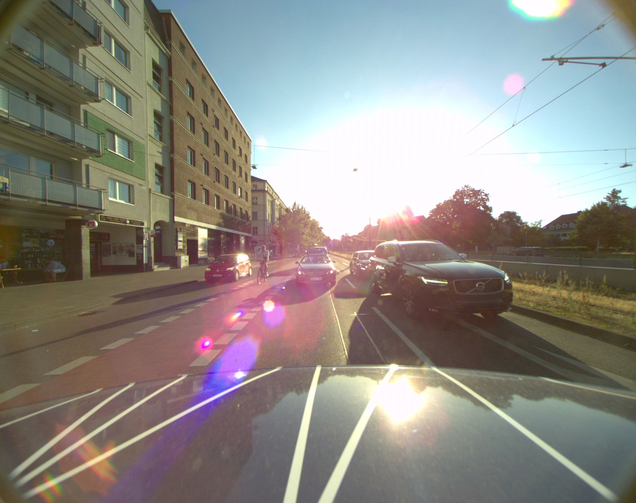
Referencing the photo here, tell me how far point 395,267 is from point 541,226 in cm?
10326

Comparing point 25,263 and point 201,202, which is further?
point 201,202

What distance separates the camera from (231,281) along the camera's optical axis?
37.8ft

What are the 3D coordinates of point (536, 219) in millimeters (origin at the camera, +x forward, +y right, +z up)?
(77072, 74908, 11935)

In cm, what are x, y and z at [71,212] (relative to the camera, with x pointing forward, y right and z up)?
(1013, -1123, 188)

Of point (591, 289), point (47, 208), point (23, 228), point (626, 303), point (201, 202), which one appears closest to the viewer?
point (626, 303)

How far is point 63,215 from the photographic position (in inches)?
408

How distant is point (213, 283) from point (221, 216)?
1768 cm

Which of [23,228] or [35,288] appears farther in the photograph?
[23,228]

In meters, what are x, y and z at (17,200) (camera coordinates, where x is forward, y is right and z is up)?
(8.46, -11.43, 2.03)

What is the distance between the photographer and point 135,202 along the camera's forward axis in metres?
14.5

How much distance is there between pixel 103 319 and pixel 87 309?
4.75ft

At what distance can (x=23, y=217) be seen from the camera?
9872 millimetres

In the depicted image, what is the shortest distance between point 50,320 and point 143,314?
188 centimetres

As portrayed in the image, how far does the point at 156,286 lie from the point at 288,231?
39.2m

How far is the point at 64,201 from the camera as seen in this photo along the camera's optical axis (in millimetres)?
9797

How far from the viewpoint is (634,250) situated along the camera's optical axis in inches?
257

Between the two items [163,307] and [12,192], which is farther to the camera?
[12,192]

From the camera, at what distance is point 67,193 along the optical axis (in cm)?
991

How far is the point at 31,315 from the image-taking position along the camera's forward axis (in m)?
6.07

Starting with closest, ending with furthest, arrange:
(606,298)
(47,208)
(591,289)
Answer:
(606,298)
(591,289)
(47,208)

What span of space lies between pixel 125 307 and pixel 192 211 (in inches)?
617

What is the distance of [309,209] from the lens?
66.2 m
